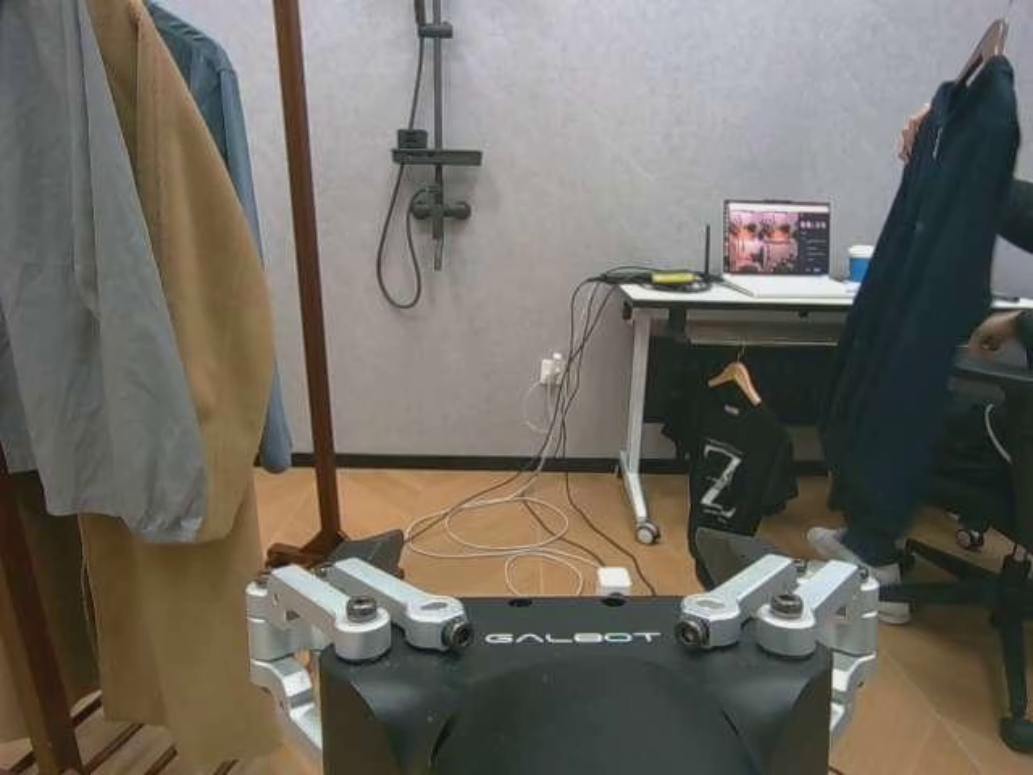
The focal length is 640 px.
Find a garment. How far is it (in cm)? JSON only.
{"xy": [99, 412], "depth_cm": 76.1}
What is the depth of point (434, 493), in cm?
222.4
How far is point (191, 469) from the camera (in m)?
0.720
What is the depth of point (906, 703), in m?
1.320
